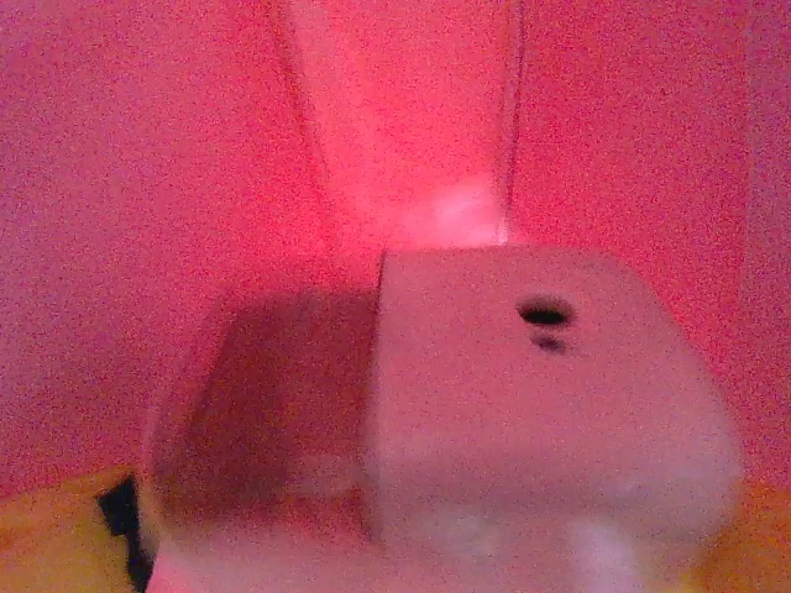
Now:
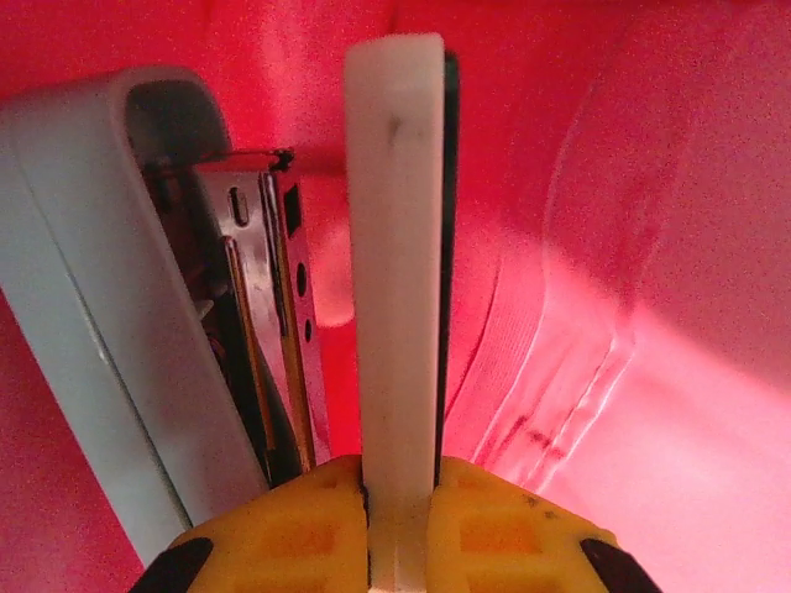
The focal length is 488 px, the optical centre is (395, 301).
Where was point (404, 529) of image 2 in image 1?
moved
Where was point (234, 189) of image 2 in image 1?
moved
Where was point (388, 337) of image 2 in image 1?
moved
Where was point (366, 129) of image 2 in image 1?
moved
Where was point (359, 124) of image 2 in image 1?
moved
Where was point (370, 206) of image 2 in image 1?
moved
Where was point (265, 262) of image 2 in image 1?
moved
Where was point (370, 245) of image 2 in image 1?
moved
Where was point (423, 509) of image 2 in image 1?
moved
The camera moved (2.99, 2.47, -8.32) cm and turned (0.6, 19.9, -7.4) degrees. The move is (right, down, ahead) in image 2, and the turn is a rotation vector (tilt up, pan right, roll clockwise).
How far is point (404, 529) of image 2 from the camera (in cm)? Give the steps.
Match in image 1: it moved, so can't triangulate
Depth ≈ 7.6 cm
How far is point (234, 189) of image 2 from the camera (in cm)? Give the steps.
Match in image 1: it moved, so can't triangulate
Depth ≈ 8.8 cm
